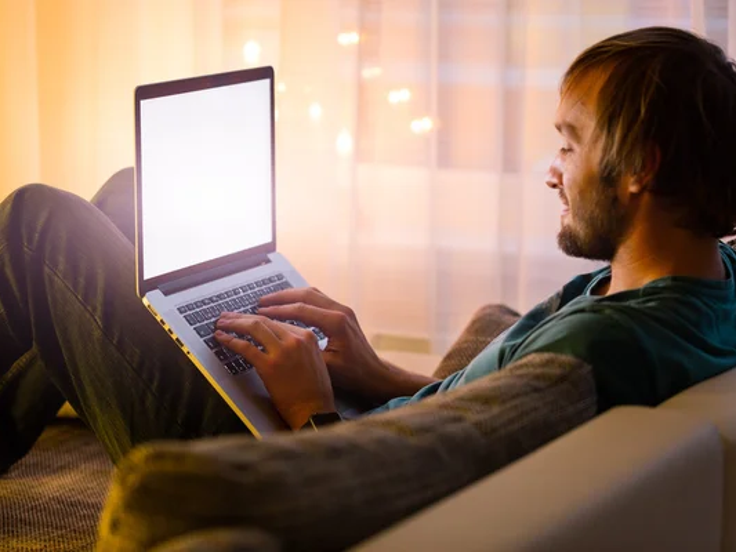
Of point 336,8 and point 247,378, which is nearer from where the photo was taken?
point 247,378

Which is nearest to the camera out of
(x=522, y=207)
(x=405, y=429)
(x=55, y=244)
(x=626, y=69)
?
(x=405, y=429)

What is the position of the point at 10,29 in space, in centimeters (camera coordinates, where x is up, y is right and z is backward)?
(66, -96, -324)

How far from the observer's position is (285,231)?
3151 millimetres

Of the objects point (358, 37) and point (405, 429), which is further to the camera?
point (358, 37)

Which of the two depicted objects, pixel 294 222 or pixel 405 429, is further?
pixel 294 222

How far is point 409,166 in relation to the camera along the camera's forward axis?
120 inches

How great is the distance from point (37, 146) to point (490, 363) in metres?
2.18

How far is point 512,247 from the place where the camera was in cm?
301

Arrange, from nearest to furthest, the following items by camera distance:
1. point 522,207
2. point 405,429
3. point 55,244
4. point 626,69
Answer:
1. point 405,429
2. point 626,69
3. point 55,244
4. point 522,207

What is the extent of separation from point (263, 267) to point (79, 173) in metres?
1.43

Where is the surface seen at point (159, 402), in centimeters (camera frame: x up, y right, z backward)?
(-18, -29, -167)

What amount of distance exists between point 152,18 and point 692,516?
2.41 m

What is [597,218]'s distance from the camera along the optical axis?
1563mm

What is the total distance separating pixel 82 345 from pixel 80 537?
0.57 metres

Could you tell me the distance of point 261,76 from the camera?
78.6 inches

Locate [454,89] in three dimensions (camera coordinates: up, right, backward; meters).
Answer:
(0.46, 0.22, -2.97)

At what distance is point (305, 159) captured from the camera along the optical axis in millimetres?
3085

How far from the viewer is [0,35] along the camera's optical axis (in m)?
3.25

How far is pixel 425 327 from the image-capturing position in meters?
3.10

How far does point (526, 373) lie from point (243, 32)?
2.14 m

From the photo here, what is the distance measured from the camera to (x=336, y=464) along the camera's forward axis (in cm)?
89

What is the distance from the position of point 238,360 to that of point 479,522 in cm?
93
